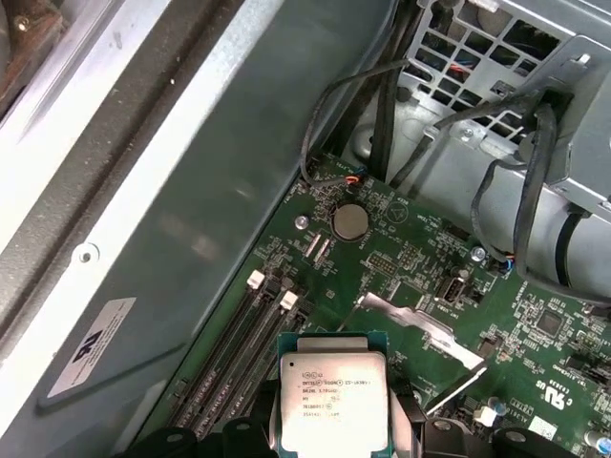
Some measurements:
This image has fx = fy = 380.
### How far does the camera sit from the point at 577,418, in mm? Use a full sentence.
The camera sees the point at 577,418 at a depth of 200 mm.

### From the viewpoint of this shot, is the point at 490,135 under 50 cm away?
yes

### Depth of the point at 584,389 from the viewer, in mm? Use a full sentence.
The camera is separated from the point at 584,389 by 201 mm.

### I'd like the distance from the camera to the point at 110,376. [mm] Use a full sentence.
The point at 110,376 lies at roughly 131 mm from the camera.

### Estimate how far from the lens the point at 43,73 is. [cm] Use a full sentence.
The distance between the lens and the point at 43,73 is 25.6 cm.

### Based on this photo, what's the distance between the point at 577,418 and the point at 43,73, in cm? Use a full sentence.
Between the point at 577,418 and the point at 43,73, the distance is 38.9 cm.

